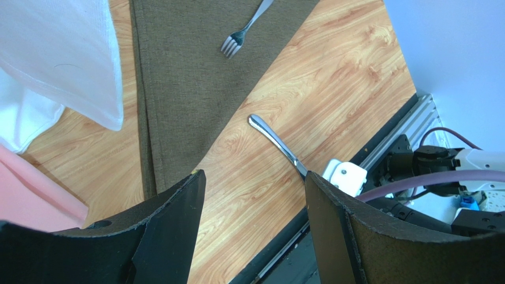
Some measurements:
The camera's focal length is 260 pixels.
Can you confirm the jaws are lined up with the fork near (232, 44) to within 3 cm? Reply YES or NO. NO.
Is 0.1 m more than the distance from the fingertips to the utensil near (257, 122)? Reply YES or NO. NO.
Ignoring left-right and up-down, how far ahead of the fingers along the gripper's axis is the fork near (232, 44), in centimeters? 27.9
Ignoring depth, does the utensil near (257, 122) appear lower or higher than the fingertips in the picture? Higher.
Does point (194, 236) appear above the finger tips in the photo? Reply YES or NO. NO.
